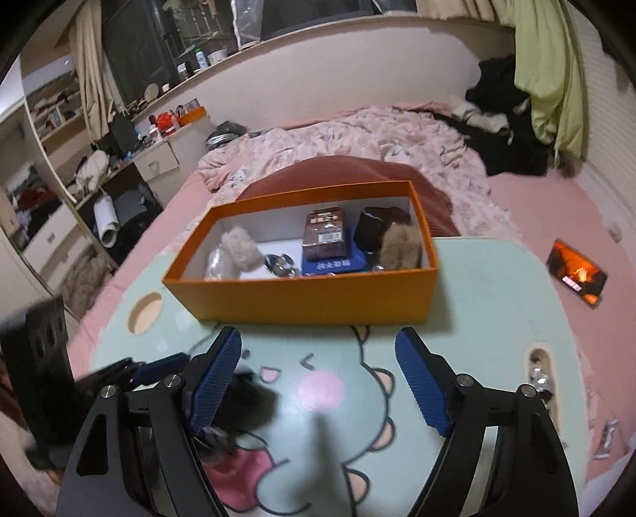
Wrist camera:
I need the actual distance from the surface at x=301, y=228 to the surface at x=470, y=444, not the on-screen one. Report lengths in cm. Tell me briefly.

Best guess: 26.4 cm.

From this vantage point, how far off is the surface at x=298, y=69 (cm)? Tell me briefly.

Close to 95.9 cm.

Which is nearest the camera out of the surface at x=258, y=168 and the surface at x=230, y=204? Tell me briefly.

The surface at x=230, y=204 is closer to the camera.

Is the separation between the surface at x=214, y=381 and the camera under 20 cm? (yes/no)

yes

